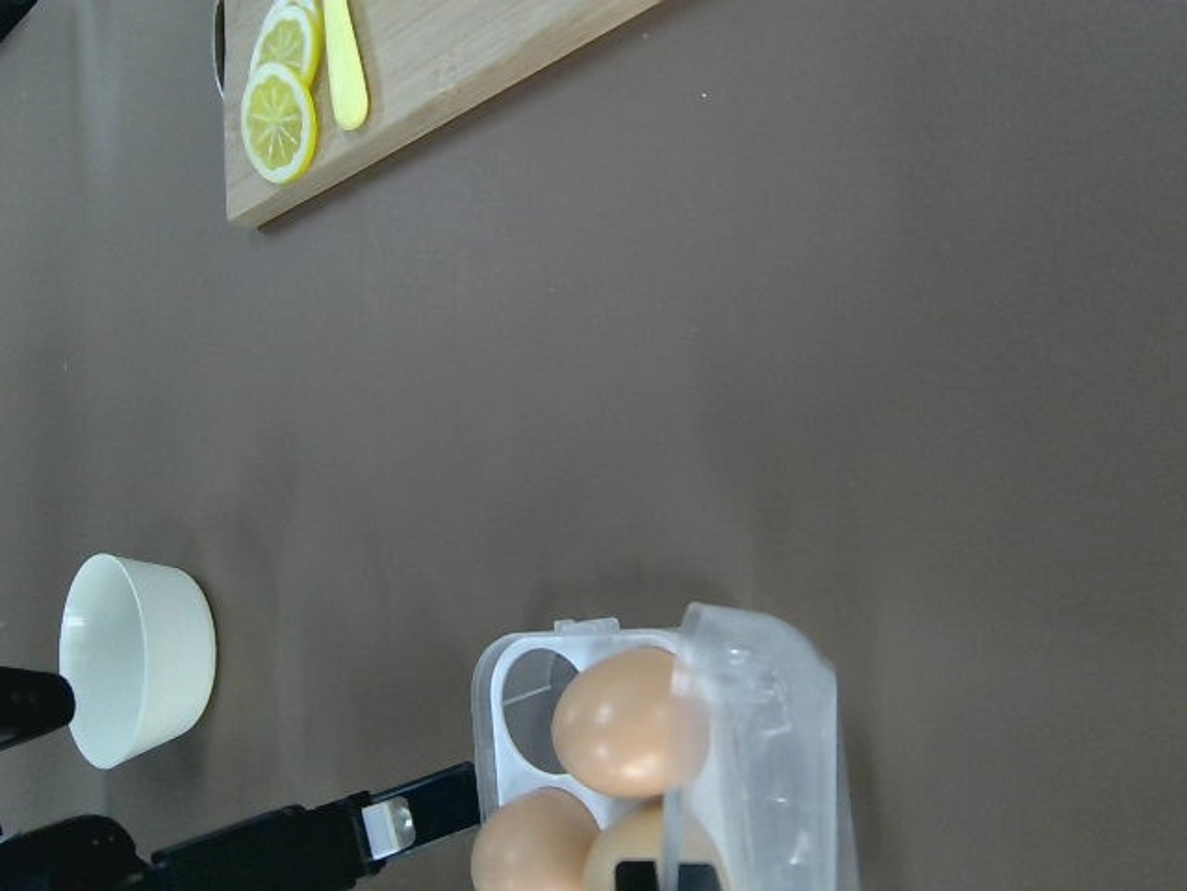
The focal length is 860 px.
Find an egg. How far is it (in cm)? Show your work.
Position in the image: (533, 845)
Opposite edges: (475, 839), (594, 839)
Apparent span = 594 - 475 = 119 px
Actual span: about 3.9 cm
Depth = focal length * actual span / apparent span = 860 * 3.9 / 119 = 28.2 cm
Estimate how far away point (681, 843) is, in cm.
20.4
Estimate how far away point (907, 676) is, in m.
0.25
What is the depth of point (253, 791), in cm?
46.4
